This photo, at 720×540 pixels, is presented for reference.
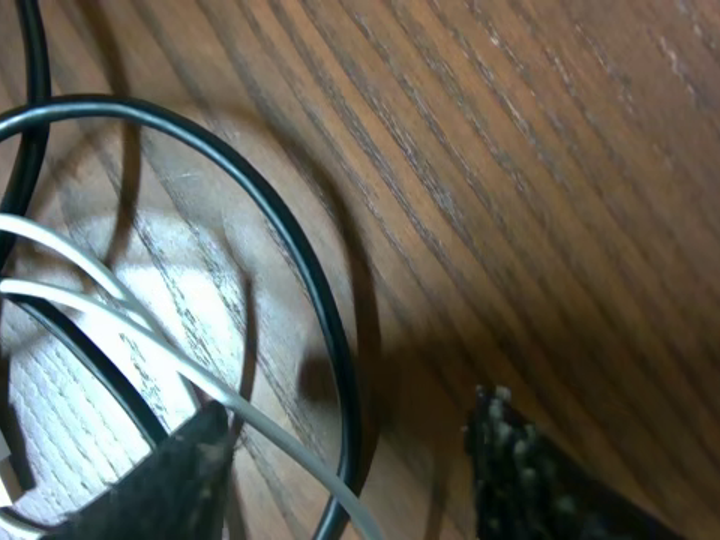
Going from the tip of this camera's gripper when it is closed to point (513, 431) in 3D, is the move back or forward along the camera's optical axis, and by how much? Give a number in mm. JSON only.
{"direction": "back", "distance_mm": 18}

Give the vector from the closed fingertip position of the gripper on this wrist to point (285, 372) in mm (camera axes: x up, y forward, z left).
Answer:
(10, 20, 13)

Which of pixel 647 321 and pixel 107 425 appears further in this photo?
pixel 107 425

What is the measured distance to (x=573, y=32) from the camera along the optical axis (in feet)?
0.318

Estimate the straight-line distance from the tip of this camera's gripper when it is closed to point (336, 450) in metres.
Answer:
0.022

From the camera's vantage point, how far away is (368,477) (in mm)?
115

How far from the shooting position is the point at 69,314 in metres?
0.122

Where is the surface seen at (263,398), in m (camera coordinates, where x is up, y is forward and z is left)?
(-0.031, 0.116, 0.023)

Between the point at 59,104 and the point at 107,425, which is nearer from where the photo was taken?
the point at 59,104

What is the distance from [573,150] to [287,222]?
0.060 metres

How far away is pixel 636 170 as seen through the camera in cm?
9.8

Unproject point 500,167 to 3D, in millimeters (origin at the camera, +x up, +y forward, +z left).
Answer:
(21, 102, -29)

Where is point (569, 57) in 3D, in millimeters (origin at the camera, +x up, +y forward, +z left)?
(42, 98, -41)

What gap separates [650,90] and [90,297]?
0.131 meters

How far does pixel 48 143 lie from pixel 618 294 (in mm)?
137

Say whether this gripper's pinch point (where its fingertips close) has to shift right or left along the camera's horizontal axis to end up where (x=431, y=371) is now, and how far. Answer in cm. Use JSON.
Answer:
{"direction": "right", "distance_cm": 2.0}

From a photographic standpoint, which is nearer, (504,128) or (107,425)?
(504,128)

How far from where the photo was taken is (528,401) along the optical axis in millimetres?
107

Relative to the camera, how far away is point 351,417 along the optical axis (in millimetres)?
106

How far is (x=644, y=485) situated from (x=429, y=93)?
9.4 centimetres

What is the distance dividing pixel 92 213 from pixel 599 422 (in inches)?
4.99

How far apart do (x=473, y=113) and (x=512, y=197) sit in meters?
0.019

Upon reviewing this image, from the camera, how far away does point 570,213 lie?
0.332 feet

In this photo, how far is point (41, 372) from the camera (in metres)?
0.126

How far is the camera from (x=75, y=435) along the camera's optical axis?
0.127m
